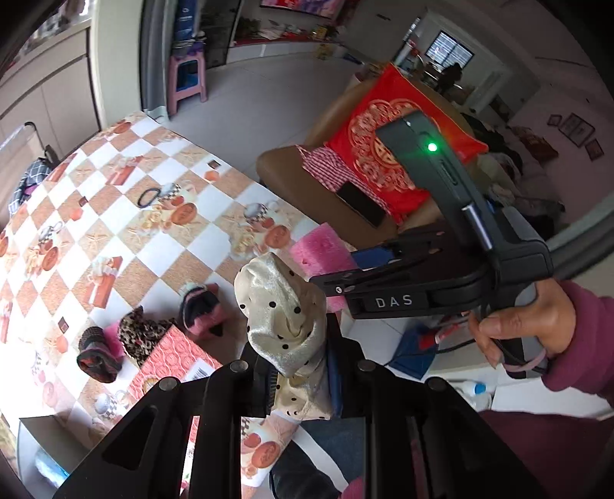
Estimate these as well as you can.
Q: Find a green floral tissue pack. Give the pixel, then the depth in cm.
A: No green floral tissue pack in view, so I can't say.
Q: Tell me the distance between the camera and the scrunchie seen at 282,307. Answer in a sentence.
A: The image puts the scrunchie seen at 282,307 at a depth of 7.9 cm.
